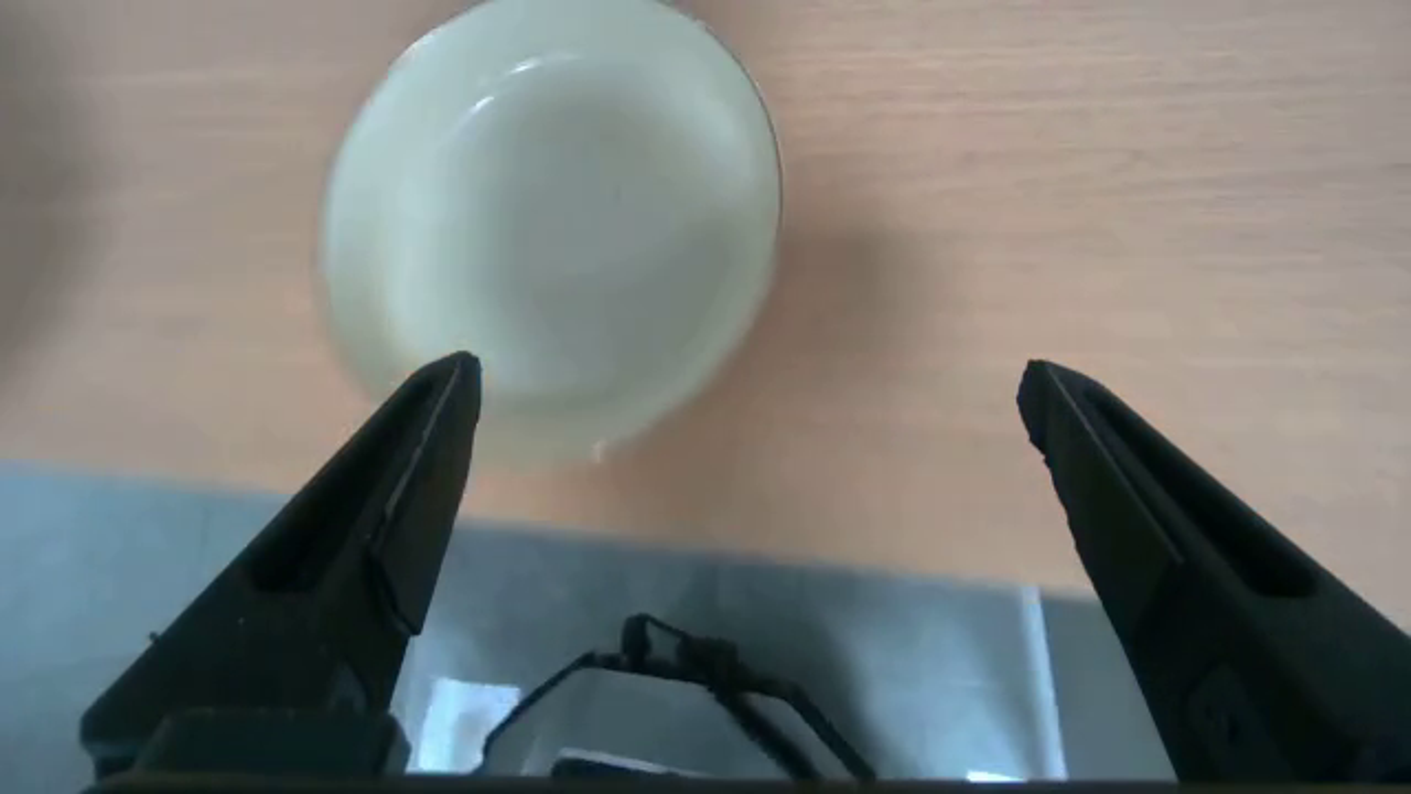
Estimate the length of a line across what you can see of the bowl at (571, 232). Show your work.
True size ≈ 13.0 cm
Edges: (322, 232), (777, 232)
Size in pixels = 777 - 322 = 455 px
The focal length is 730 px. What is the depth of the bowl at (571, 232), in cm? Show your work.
Distance from the camera = focal length × true size / size in pixels = 730 × 13.0 / 455 = 20.9 cm
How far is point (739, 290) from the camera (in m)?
0.184
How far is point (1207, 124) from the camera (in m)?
0.170
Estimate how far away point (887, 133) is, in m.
0.187
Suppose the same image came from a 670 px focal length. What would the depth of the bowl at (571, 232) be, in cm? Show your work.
Distance from the camera = focal length × true size / size in pixels = 670 × 13.0 / 455 = 19.1 cm
